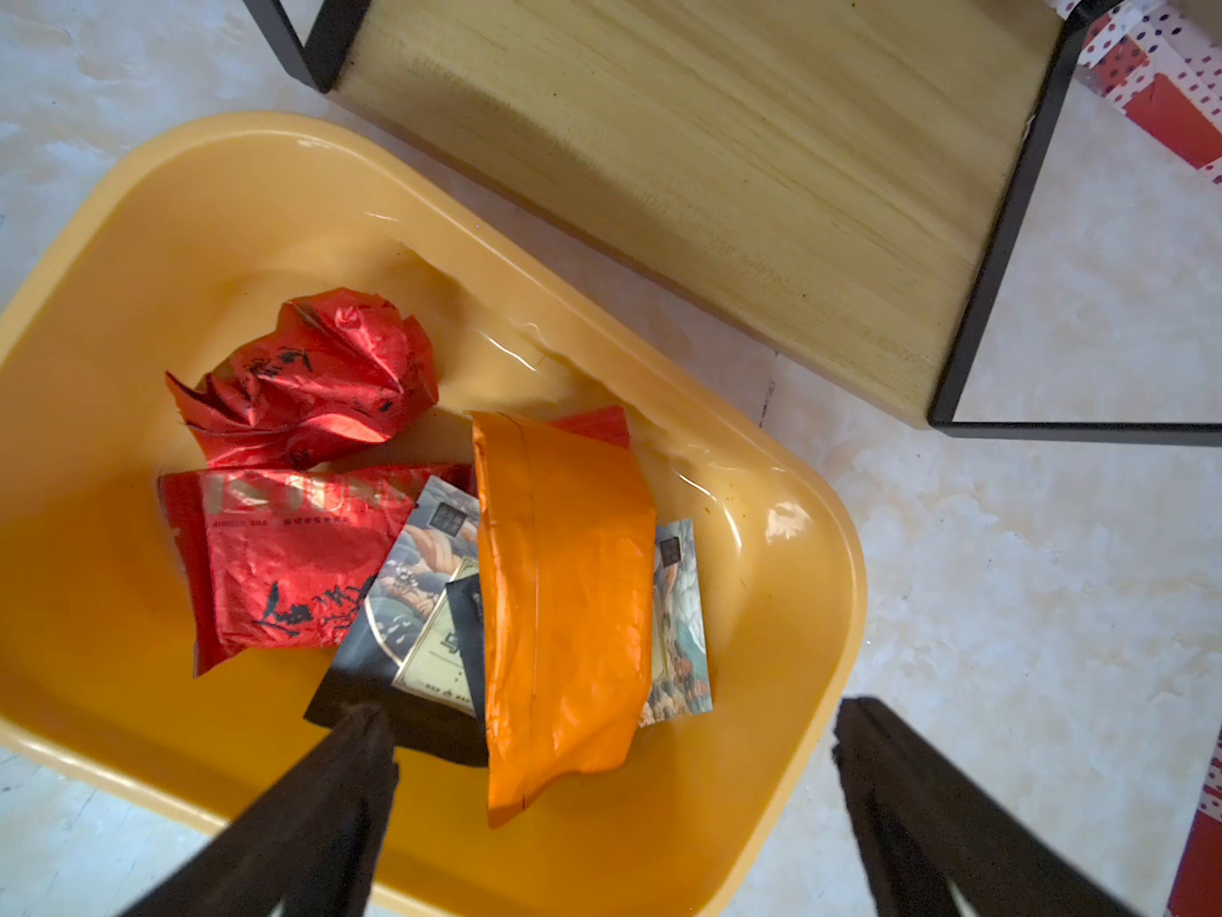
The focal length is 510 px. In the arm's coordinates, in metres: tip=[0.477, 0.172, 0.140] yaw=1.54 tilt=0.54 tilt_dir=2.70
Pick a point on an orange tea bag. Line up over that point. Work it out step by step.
Orange tea bag: at (564, 488)
Going straight down, the gripper lands at: (561, 629)
Gap right in the picture: about 0.001 m
Gap up in the picture: about 0.041 m
Picture right, in the arm's axes = (cos(yaw), sin(yaw)) = (cos(1.54), sin(1.54)) = (0.031, 1.000)
Picture up, in the arm's axes = (-sin(yaw), cos(yaw)) = (-1.000, 0.031)
Move = gap right * picture right + gap up * picture up = 0.001 * (0.031, 1.000) + 0.041 * (-1.000, 0.031) = (-0.041, 0.002) m
New position = tip + move = (0.477, 0.172) + (-0.041, 0.002) = (0.436, 0.174) m
Distance to move = sqrt((-0.041)^2 + 0.002^2) = 0.041 m
Lined up to begin with (within 0.02 m)? 0.041 >= 0.02, so no
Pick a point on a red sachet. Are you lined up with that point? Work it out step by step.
Red sachet: at (324, 387)
Going straight down, the gripper lands at: (561, 629)
Gap right in the picture: about -0.070 m
Gap up in the picture: about 0.070 m
Picture right, in the arm's axes = (cos(yaw), sin(yaw)) = (cos(1.54), sin(1.54)) = (0.031, 1.000)
Picture up, in the arm's axes = (-sin(yaw), cos(yaw)) = (-1.000, 0.031)
Move = gap right * picture right + gap up * picture up = -0.070 * (0.031, 1.000) + 0.070 * (-1.000, 0.031) = (-0.072, -0.068) m
New position = tip + move = (0.477, 0.172) + (-0.072, -0.068) = (0.405, 0.104) m
Distance to move = sqrt((-0.072)^2 + (-0.068)^2) = 0.099 m
Lined up (within 0.02 m)? 0.099 >= 0.02, so no
